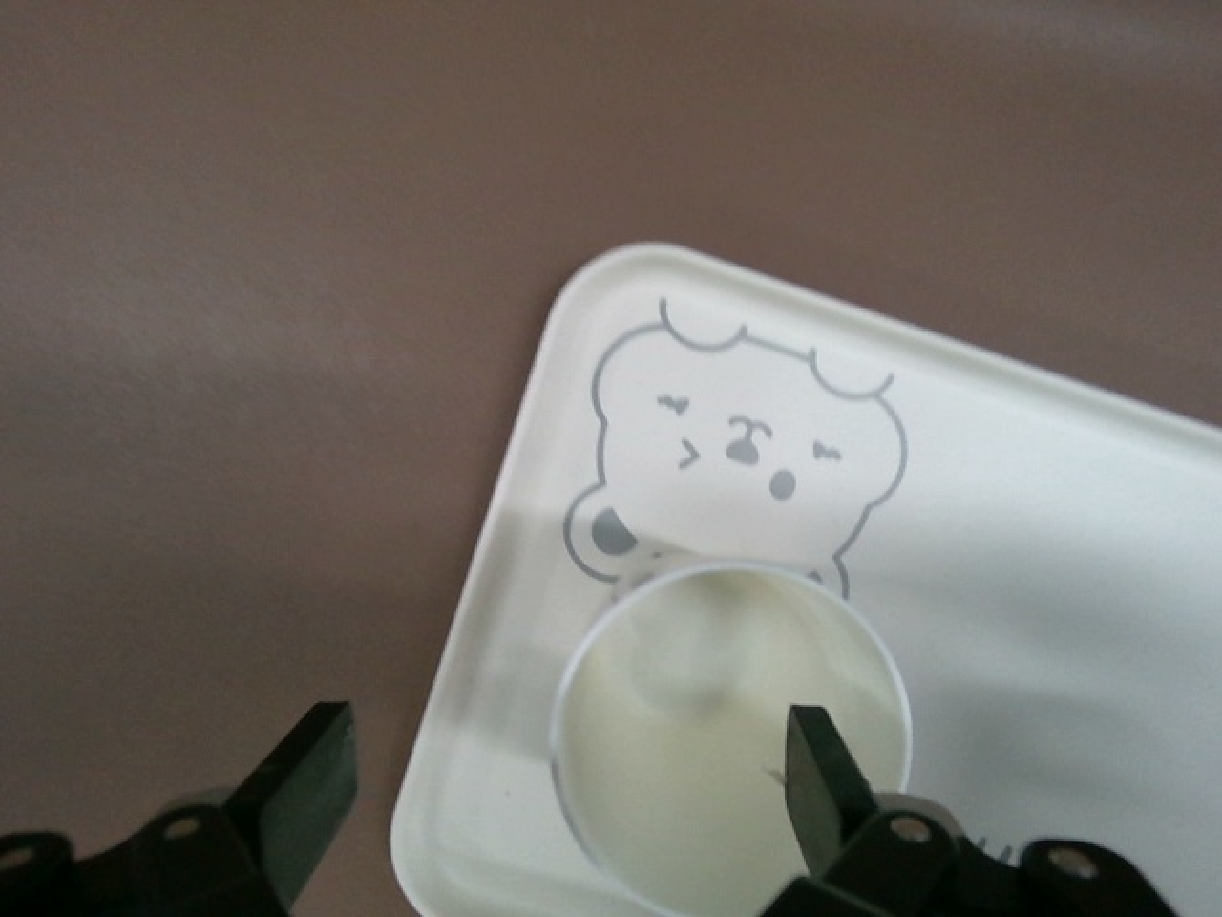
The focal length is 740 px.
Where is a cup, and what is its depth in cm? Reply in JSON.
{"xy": [680, 682], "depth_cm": 23.0}
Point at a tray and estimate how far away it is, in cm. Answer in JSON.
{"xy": [1016, 516], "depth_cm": 23.9}
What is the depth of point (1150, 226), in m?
0.242
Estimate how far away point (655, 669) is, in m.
0.229
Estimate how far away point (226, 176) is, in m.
0.230
